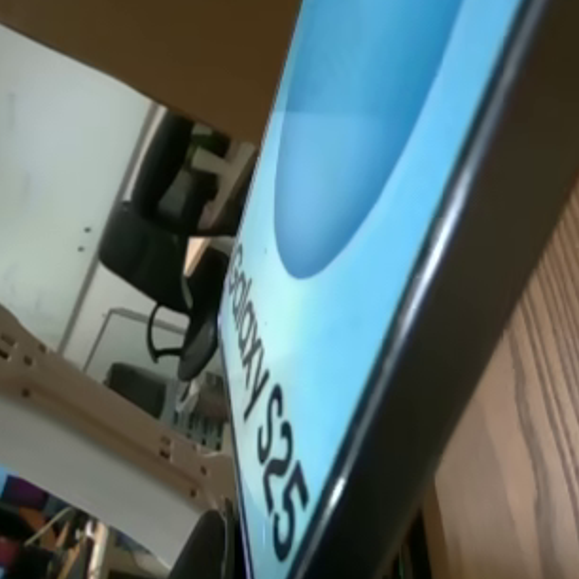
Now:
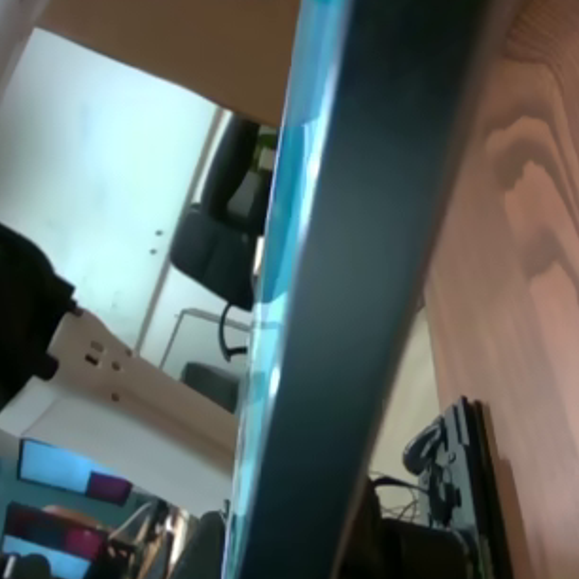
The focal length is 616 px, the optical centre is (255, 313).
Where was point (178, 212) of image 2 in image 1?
[109, 209]
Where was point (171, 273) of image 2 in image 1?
[99, 271]
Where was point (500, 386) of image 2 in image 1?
hidden
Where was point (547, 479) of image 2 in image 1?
[468, 487]
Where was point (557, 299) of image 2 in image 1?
hidden
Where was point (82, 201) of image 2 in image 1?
[7, 193]
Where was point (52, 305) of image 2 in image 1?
out of view
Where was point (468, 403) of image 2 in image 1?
hidden
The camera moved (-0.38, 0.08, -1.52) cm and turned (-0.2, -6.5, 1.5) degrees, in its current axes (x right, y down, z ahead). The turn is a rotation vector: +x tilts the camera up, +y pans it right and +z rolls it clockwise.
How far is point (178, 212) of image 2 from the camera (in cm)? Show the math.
In image 1: (109, 209)
Lens distortion: small
Corrected for the turn = (109, 209) rotated by (0.2, 6.5, -1.5) degrees = (178, 212)
Parallax in x = 178 - 178 = 0 px, too small to triangulate
Depth ≈ 337.8 cm
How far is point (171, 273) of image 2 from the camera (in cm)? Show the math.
In image 1: (99, 271)
Lens distortion: small
Corrected for the turn = (99, 271) rotated by (0.2, 6.5, -1.5) degrees = (171, 273)
Parallax in x = 171 - 171 = 0 px, too small to triangulate
Depth ≈ 352.6 cm
